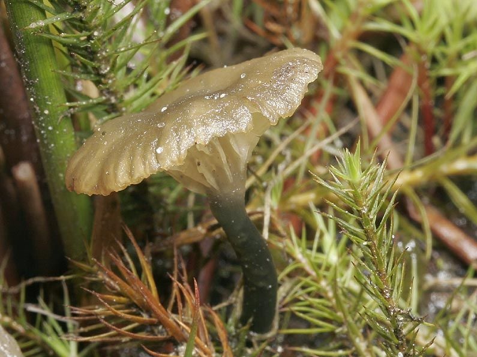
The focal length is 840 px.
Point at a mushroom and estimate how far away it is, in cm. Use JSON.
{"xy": [207, 151], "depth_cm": 6.5}
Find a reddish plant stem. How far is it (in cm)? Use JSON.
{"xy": [426, 104], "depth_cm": 9.7}
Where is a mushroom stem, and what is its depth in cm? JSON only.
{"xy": [249, 260], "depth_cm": 7.3}
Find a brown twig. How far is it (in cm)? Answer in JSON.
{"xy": [34, 216], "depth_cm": 8.3}
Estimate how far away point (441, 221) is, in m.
0.096
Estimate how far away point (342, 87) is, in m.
0.105
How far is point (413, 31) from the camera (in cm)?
9.6
